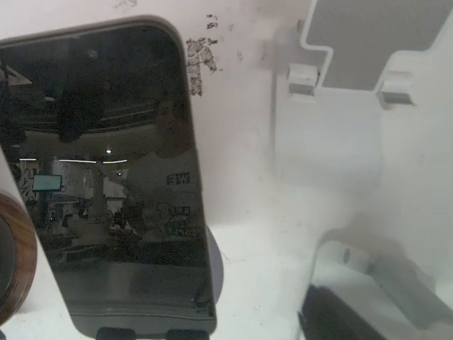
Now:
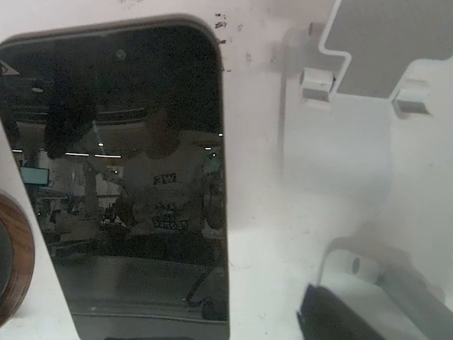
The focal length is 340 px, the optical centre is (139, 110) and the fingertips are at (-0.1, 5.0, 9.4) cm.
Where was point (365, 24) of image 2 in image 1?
[343, 19]
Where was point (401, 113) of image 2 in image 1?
[385, 104]
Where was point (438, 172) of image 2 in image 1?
[427, 162]
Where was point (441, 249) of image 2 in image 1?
[433, 239]
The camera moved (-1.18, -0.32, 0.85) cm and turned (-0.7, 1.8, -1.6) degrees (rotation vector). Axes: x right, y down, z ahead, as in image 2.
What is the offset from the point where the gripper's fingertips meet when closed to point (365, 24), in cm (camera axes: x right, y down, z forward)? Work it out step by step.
Match in image 1: (343, 19)
Lens distortion: small
With the camera's turn undone = (343, 19) rotated by (0.7, -1.8, 1.6) degrees = (332, 22)
Shift in x = 332 - 365 = -33 px
Pixels from centre = 332 - 139 = 193 px
Depth = (focal length * move right - pixels from centre * move ahead) / shift = (340 * (-1.18) - 193 * 0.85) / (-33) = (-401.2 - 164.05) / (-33) = -565.25 / (-33) = 17.1 cm
Right of the camera ≈ 11.4 cm
Down from the camera ≈ -4.0 cm
Offset = (right, down, depth) - fingertips = (11.4, -4.0, 17.1) - (-0.1, 5.0, 9.4) = (11.5, -9.0, 7.7) cm
Between the fingers? no
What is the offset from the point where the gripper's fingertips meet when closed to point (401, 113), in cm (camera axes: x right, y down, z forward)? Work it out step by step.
Match in image 1: (385, 104)
Lens distortion: small
With the camera's turn undone = (385, 104) rotated by (0.7, -1.8, 1.6) degrees = (369, 107)
Shift in x = 369 - 401 = -32 px
Pixels from centre = 369 - 139 = 230 px
Depth = (focal length * move right - pixels from centre * move ahead) / shift = (340 * (-1.18) - 230 * 0.85) / (-32) = (-401.2 - 195.5) / (-32) = -596.7 / (-32) = 18.6 cm
Right of the camera = (x - centre x) * depth / focal length = (401 - 139) * 18.6 / 340 = 14.3 cm
Down from the camera = (y - centre y) * depth / focal length = (113 - 110) * 18.6 / 340 = 0.2 cm
Offset = (right, down, depth) - fingertips = (14.3, 0.2, 18.6) - (-0.1, 5.0, 9.4) = (14.4, -4.8, 9.2) cm
Between the fingers? no
